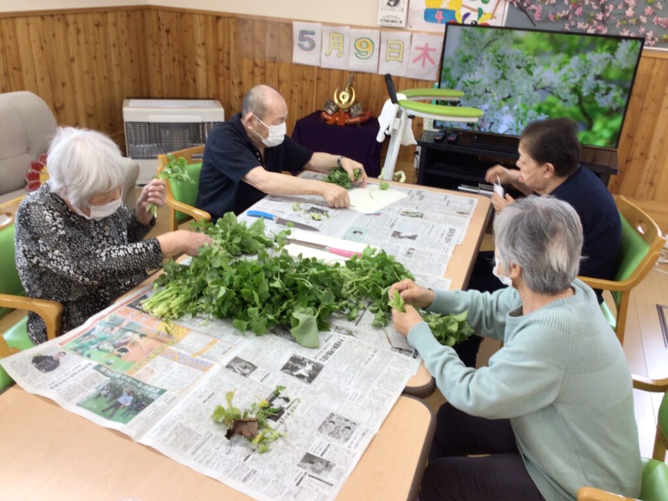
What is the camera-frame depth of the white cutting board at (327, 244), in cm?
201.4
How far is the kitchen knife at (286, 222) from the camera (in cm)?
224.0
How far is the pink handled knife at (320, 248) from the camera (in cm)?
198.3
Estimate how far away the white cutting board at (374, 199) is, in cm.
259.4
